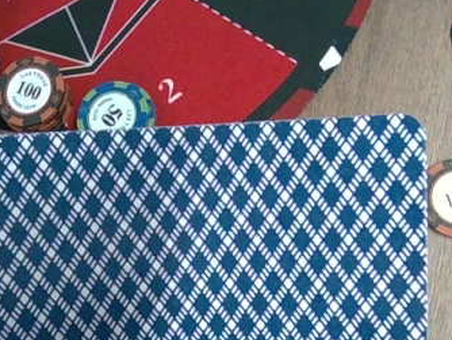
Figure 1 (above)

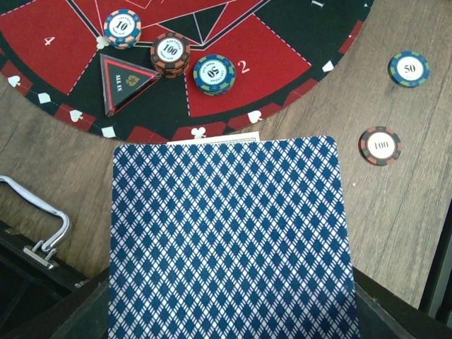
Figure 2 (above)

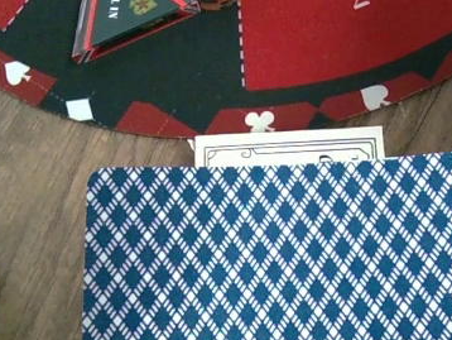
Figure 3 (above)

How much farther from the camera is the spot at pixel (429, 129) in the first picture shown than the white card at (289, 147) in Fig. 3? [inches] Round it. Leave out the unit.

2

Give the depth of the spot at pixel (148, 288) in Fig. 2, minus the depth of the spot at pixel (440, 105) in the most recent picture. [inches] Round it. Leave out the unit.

-7

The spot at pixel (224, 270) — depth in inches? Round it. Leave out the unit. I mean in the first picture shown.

3

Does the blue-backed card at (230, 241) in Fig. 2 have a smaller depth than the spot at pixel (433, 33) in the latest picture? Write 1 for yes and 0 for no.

1

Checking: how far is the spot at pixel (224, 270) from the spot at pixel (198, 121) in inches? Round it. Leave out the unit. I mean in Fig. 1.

9

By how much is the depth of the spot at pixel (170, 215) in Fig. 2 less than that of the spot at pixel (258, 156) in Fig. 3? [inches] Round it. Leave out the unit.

6

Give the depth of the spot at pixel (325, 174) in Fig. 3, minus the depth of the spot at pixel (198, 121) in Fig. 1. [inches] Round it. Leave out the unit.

-9

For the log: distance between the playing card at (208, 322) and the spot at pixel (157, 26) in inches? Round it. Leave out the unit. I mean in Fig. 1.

10

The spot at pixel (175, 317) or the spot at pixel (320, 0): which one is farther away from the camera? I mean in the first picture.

spot at pixel (320, 0)

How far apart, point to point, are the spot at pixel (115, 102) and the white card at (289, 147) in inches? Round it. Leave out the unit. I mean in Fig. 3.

4

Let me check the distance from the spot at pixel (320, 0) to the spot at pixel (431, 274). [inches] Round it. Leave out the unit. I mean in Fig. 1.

6

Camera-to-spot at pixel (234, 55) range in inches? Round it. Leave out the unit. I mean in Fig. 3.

10

